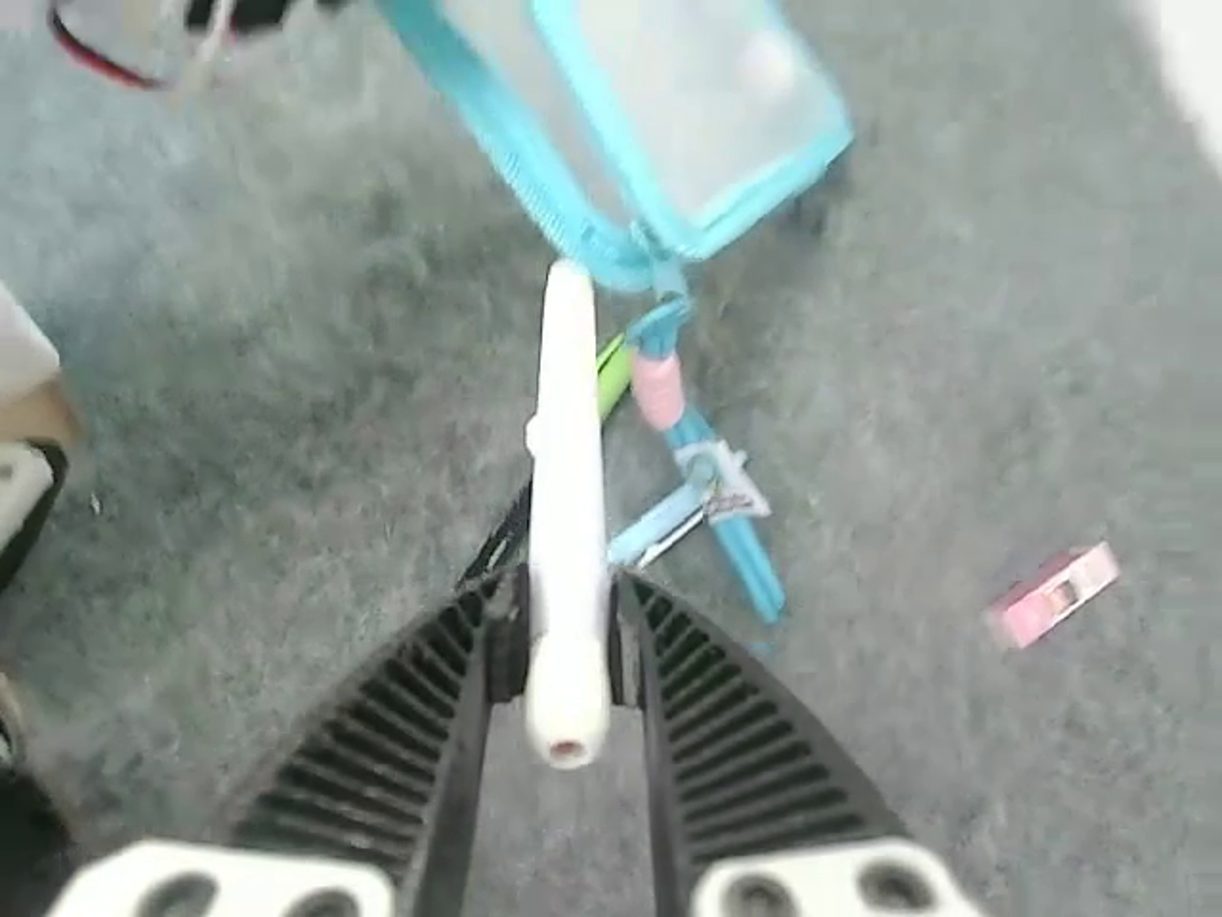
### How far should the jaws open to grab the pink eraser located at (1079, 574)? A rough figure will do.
2 centimeters.

